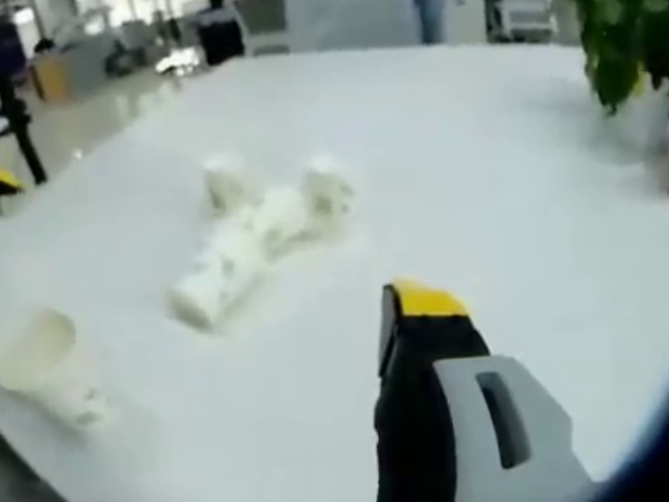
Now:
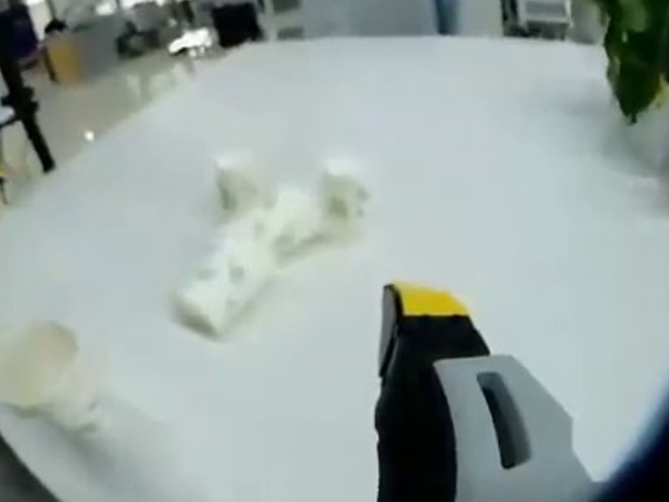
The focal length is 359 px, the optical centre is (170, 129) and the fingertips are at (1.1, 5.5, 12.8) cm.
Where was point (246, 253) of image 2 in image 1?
[235, 250]
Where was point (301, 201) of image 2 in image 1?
[288, 200]
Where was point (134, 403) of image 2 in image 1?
[130, 397]
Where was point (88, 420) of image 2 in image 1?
[86, 410]
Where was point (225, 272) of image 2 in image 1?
[217, 266]
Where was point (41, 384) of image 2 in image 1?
[40, 368]
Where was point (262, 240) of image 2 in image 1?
[251, 237]
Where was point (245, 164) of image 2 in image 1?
[233, 167]
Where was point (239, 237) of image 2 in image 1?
[228, 235]
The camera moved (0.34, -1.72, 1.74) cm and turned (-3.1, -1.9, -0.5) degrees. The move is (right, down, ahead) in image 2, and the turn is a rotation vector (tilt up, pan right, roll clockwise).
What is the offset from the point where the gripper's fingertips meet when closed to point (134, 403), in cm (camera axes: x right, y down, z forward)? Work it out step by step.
Match in image 1: (130, 397)
Lens distortion: too large to triangulate
Depth ~ 22.5 cm
Right of the camera ~ -2.9 cm
Down from the camera ~ 22.0 cm
From the fingertips = (right, down, depth) - fingertips = (-2.9, 22.0, 22.5) - (1.1, 5.5, 12.8) = (-4.0, 16.5, 9.7) cm
Between the fingers? no
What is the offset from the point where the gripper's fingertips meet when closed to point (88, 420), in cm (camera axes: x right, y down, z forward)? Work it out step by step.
Match in image 1: (86, 410)
Lens distortion: too large to triangulate
Depth ~ 17.4 cm
Right of the camera ~ -5.4 cm
Down from the camera ~ 19.2 cm
From the fingertips = (right, down, depth) - fingertips = (-5.4, 19.2, 17.4) - (1.1, 5.5, 12.8) = (-6.5, 13.7, 4.6) cm
Between the fingers? no
